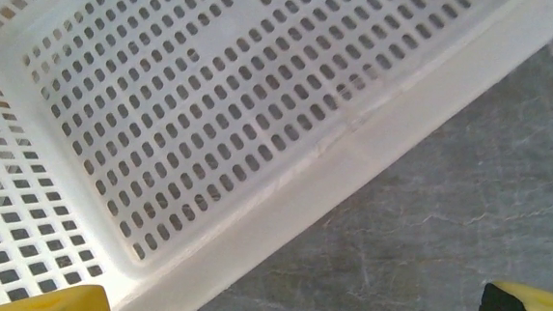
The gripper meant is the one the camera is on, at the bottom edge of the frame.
the white basket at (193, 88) depth from viewpoint: 24.2 cm
the white basket vertical offset from gripper line, gripper frame: Up: 0.9 cm
lateral correction for the white basket: Left: 6.3 cm
